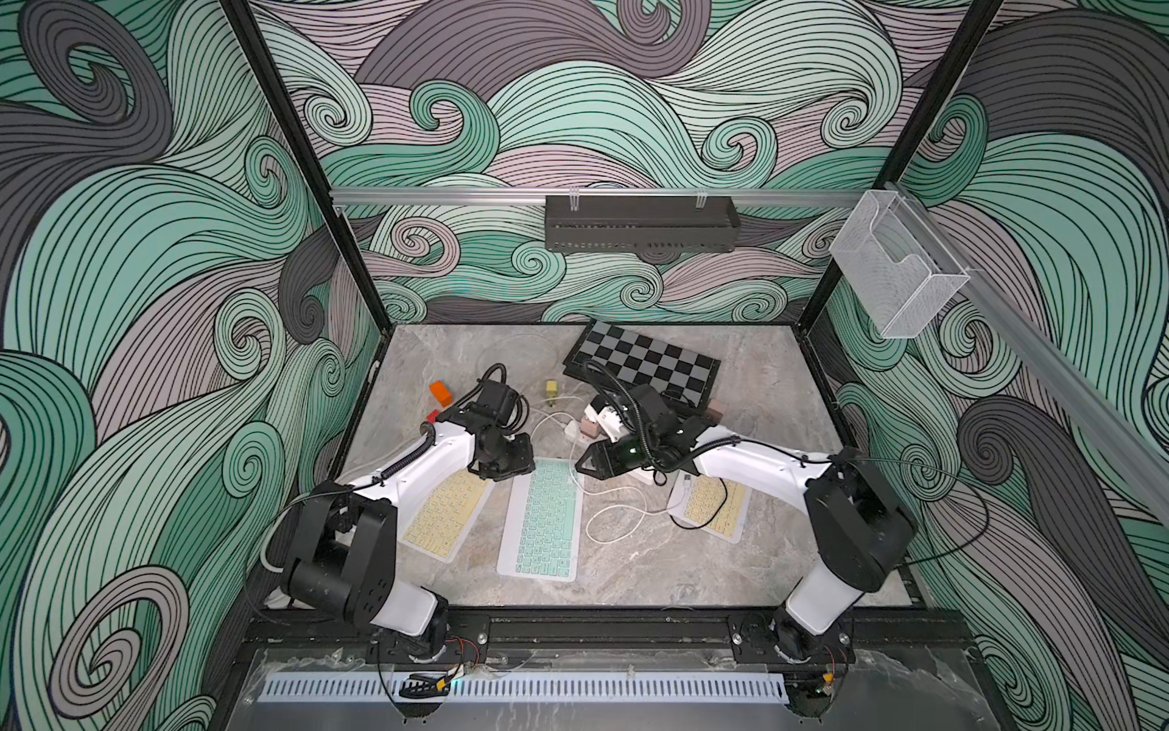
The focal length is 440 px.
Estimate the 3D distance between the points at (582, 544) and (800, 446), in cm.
54.0
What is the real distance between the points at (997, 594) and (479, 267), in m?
1.20
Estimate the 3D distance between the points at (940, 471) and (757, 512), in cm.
33.6
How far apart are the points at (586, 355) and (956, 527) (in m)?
0.80
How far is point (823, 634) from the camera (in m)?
0.61
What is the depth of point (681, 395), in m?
1.03
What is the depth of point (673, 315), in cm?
126.4
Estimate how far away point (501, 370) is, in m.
0.81
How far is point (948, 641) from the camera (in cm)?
76.2
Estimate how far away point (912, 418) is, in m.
0.90
